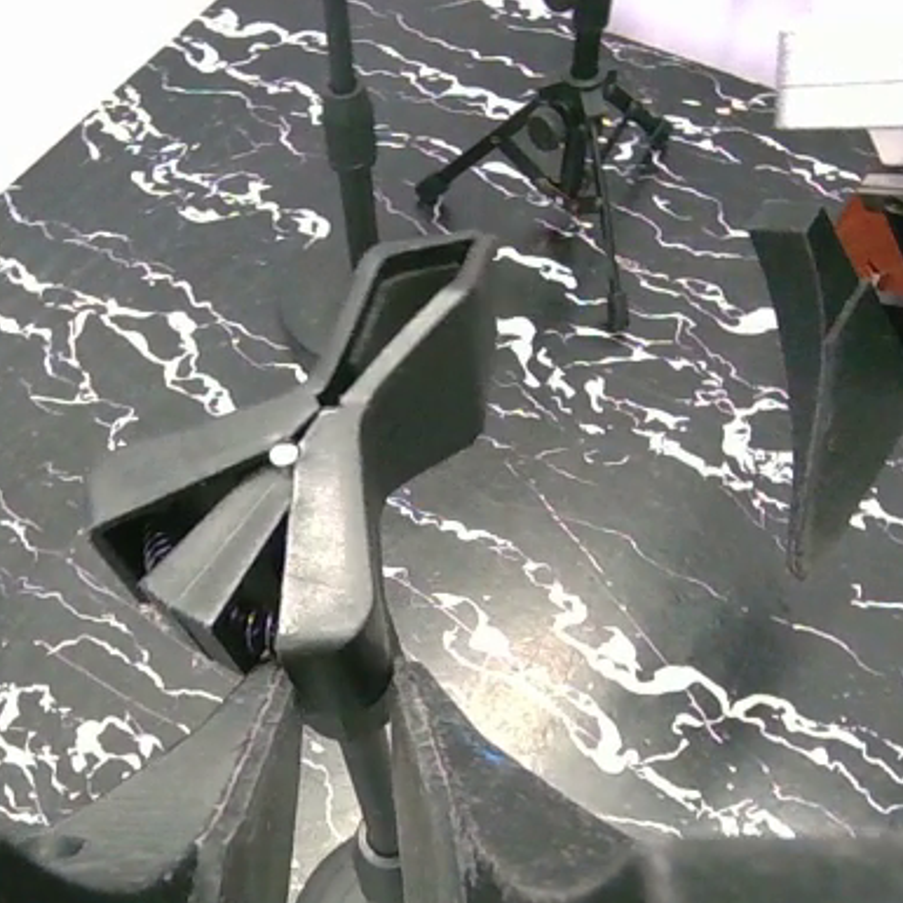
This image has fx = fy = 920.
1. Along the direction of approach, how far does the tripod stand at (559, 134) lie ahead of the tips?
Something like 40.7 cm.
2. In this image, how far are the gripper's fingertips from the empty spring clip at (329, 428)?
The empty spring clip at (329, 428) is 4.2 cm away.
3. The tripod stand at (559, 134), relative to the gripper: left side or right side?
I'd say right.
